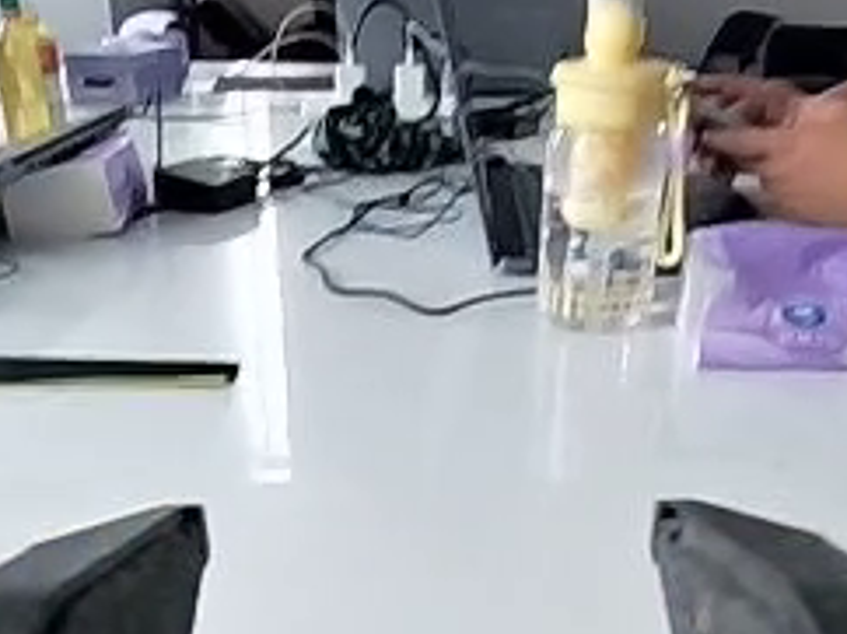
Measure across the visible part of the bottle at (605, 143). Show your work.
Actual size ≈ 7.6 cm
Edge pixels: (552, 141), (678, 146)
Size in the image = √((678 − 552)² + (146 − 141)²) = 126 px
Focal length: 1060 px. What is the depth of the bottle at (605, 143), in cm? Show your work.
Distance = focal length × actual size ÷ size in the image = 1060 × 7.6 ÷ 126 = 63.9 cm
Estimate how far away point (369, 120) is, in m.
1.059
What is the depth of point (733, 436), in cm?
54.2
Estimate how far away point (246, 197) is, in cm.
97.3
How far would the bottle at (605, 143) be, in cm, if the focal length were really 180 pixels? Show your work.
Distance = focal length × actual size ÷ size in the image = 180 × 7.6 ÷ 126 = 10.9 cm
